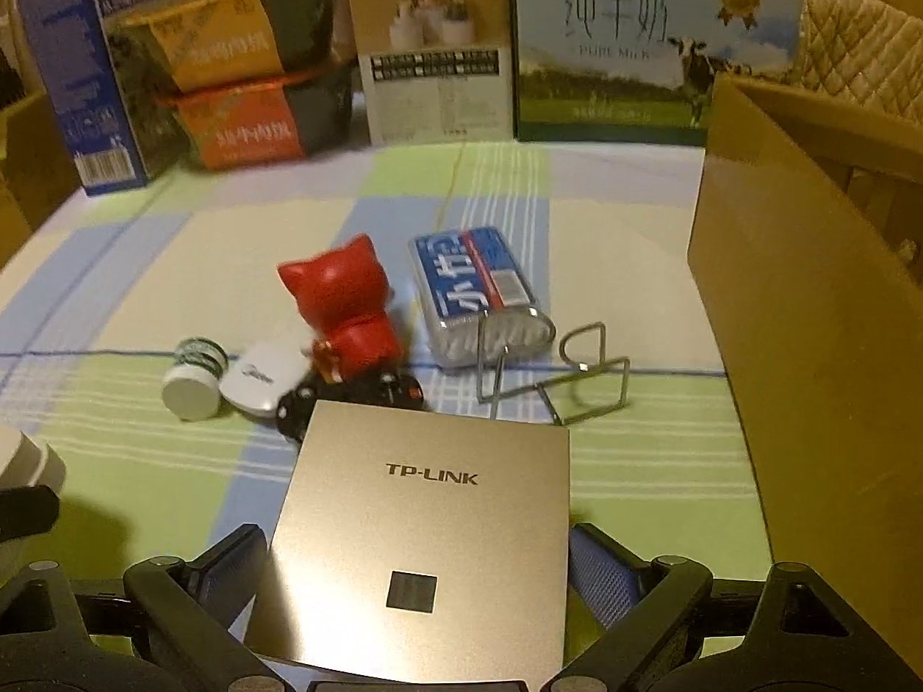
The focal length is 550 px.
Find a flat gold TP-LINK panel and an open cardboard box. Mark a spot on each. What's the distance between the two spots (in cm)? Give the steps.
Flat gold TP-LINK panel: pixel (433, 522), depth ≈ 13.5 cm
Open cardboard box: pixel (860, 361), depth ≈ 12.3 cm
Offset across the image ≈ 13.3 cm
Depth offset = 13.5 − 12.3 = 1.2 cm
Straight-line distance = √(offset across the image² + depth offset²) = √(13.3² + 1.2²) = 13.4 cm
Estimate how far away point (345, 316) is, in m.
0.249
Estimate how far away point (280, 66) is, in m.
0.382
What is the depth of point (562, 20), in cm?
35.0
